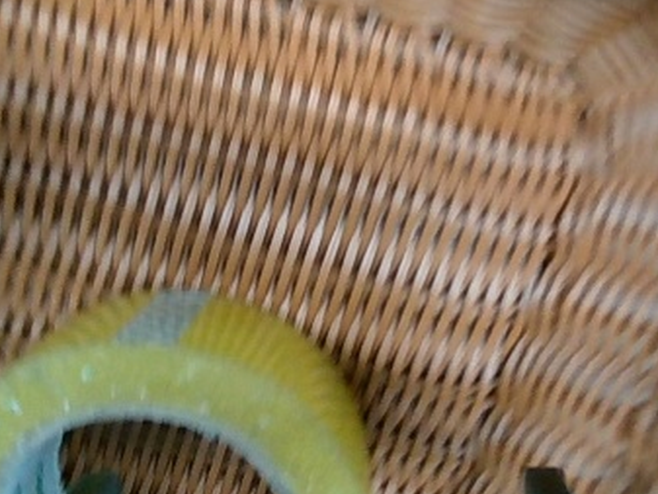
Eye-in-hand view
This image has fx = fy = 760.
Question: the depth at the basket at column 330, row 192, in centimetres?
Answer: Approx. 21cm.

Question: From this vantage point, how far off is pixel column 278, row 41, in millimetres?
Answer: Approx. 205mm.

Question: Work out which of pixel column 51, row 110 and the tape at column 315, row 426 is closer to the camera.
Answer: The tape at column 315, row 426.

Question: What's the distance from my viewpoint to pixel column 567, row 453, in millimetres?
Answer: Approx. 193mm.

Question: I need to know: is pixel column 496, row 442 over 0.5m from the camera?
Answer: No.

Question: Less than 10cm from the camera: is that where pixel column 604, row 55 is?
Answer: No.

